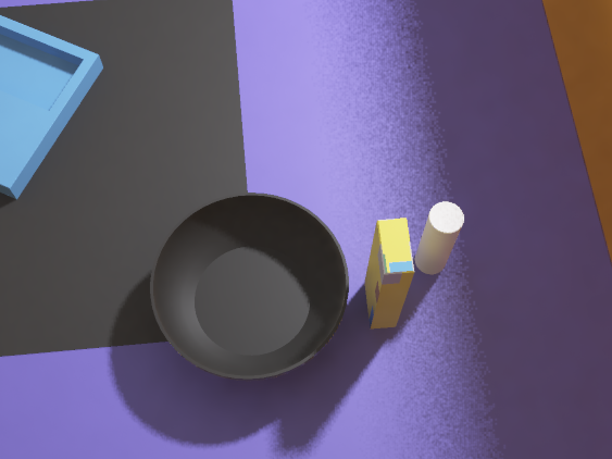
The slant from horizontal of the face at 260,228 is 41°.
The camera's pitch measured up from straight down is 24°.
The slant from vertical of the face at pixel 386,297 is 0°.
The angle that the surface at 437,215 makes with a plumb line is 90°.
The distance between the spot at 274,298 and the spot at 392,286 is 0.105 m.
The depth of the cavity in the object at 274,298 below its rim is 0.034 m.
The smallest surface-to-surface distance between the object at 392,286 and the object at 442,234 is 0.022 m.
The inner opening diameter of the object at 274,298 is 0.124 m.
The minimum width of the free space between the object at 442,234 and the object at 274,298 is 0.053 m.
